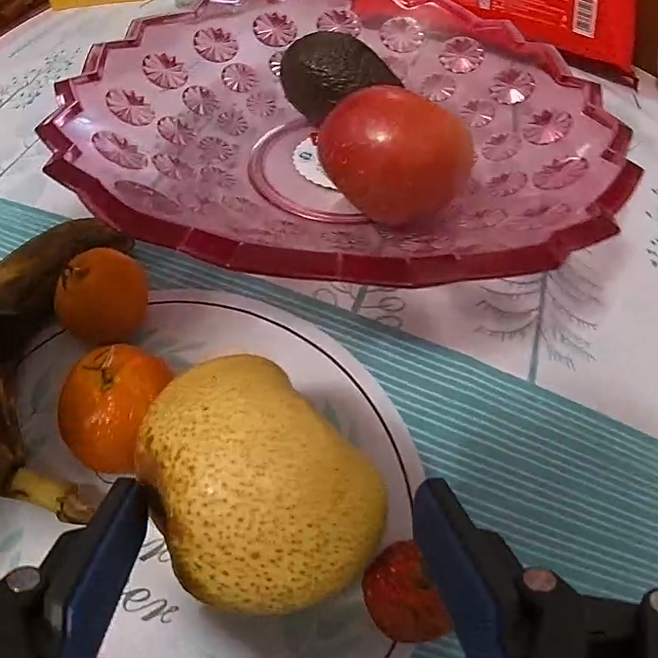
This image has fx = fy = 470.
If the small red fruit at (401, 593) and the avocado at (332, 72) swapped places, would the small red fruit at (401, 593) look bigger to the camera afterward? Format: JSON

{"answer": "no"}

If the yellow speckled pear at (263, 486) were shoved sideways into the small red fruit at (401, 593), which side of the yellow speckled pear at (263, 486) would take the hit, right or left, as the camera sees it? Format: JSON

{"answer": "right"}

To push the pink dish at (155, 126) out of the shot without it ever being centred, should the camera turn right or left? Format: JSON

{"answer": "right"}

